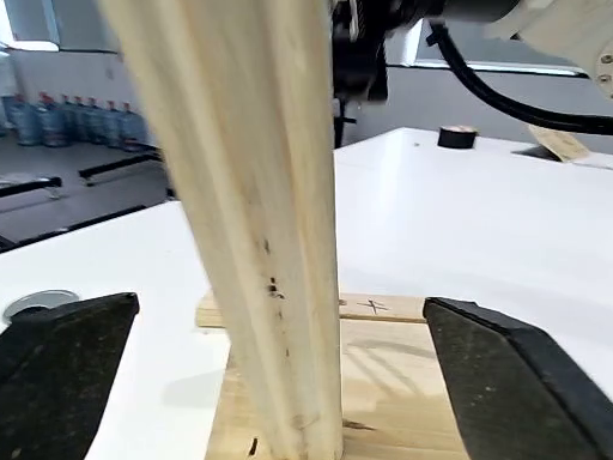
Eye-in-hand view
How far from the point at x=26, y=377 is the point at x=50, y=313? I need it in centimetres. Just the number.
2.0
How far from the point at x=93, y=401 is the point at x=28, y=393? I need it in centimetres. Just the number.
2.0
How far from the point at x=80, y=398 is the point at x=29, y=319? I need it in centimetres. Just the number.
1.9
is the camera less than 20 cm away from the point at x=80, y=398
yes
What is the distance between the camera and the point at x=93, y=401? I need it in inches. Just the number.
2.9
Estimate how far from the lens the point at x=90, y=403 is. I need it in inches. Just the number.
2.9
